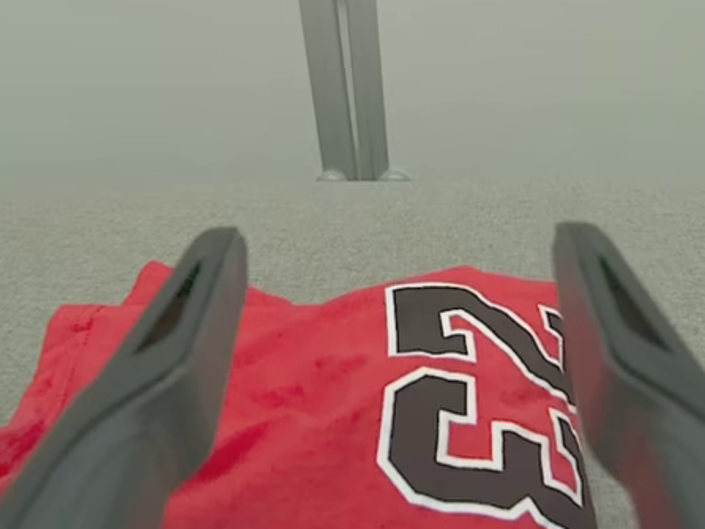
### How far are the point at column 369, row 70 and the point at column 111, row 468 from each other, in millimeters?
Straight line: 764 mm.

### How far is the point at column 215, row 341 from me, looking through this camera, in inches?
About 3.7 in from the camera.

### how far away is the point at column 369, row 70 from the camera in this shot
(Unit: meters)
0.804 m or so.

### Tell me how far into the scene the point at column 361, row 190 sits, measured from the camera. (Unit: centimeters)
Roughly 51.3 cm from the viewpoint.

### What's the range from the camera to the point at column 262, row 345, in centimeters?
About 28.7 cm from the camera.

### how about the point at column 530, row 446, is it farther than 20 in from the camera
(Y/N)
N

